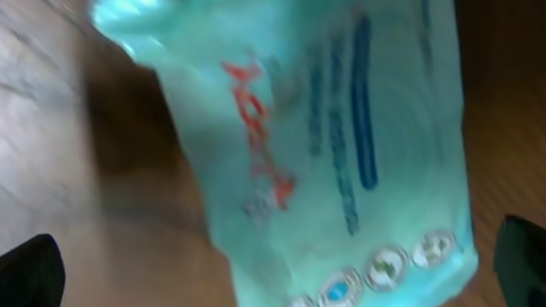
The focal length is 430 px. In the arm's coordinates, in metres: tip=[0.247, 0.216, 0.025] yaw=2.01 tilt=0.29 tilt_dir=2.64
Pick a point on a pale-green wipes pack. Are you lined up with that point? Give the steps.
Pale-green wipes pack: at (331, 97)
Spot straight below the gripper: (253, 231)
Offset right in the image: about 0.018 m
Offset up in the image: about 0.034 m
Image right, in the arm's axes = (cos(yaw), sin(yaw)) = (cos(2.01), sin(2.01)) = (-0.425, 0.905)
Image up, in the arm's axes = (-sin(yaw), cos(yaw)) = (-0.905, -0.425)
Move = offset right * image right + offset up * image up = 0.018 * (-0.425, 0.905) + 0.034 * (-0.905, -0.425) = (-0.038, 0.002) m
New position = tip + move = (0.247, 0.216) + (-0.038, 0.002) = (0.209, 0.218) m
Distance to move = sqrt((-0.038)^2 + 0.002^2) = 0.038 m
Lined up (within 0.02 m)? 0.038 >= 0.02, so no
